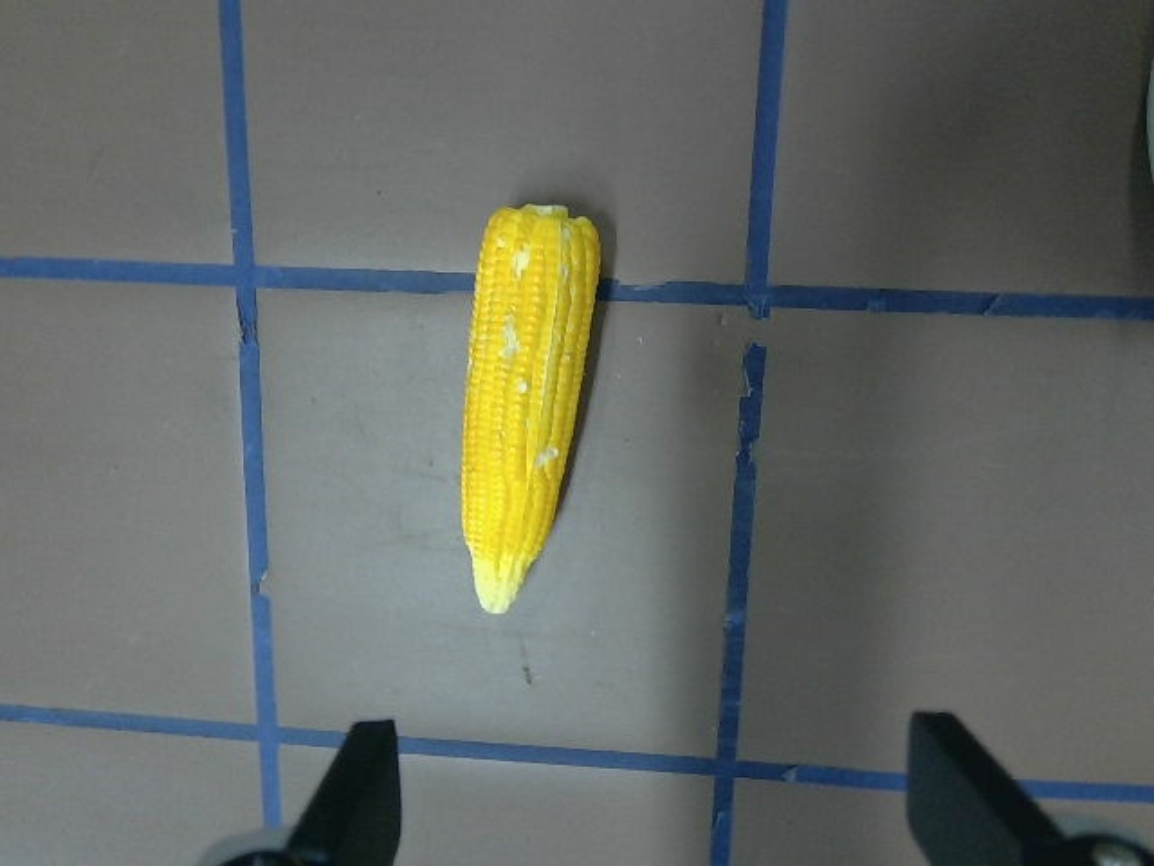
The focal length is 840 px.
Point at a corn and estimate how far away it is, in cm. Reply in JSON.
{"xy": [538, 262], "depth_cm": 33.3}
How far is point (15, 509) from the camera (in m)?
0.424
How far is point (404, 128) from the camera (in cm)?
37.1
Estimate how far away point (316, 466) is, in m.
0.407
